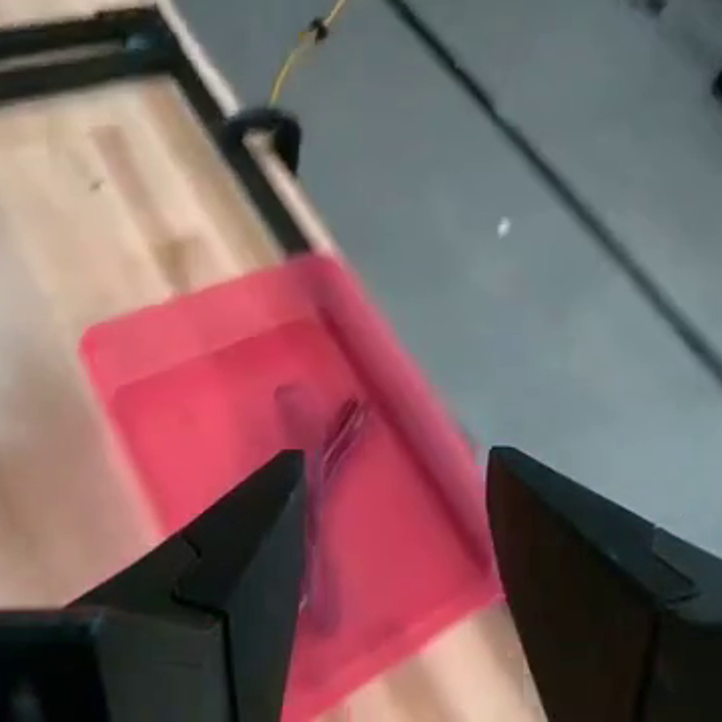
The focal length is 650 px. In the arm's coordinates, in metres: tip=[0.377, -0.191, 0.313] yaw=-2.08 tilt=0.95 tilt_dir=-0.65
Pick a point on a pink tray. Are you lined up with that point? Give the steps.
Pink tray: pixel (191, 362)
Going straight down, the gripper lands at: (255, 698)
Offset right in the image ≈ -0.062 m
Offset up in the image ≈ 0.216 m
Image right, in the arm's axes = (cos(yaw), sin(yaw)) = (cos(-2.08), sin(-2.08)) = (-0.487, -0.873)
Image up, in the arm's axes = (-sin(yaw), cos(yaw)) = (0.873, -0.487)
Move = offset right × image right + offset up × image up = -0.062 × (-0.487, -0.873) + 0.216 × (0.873, -0.487) = (0.219, -0.051) m
Target = tip + move = (0.377, -0.191) + (0.219, -0.051) = (0.596, -0.242) m
Length of the move = √(0.219² + (-0.051)²) = 0.225 m
Lined up (within 0.02 m)? 0.225 ≥ 0.02, so no
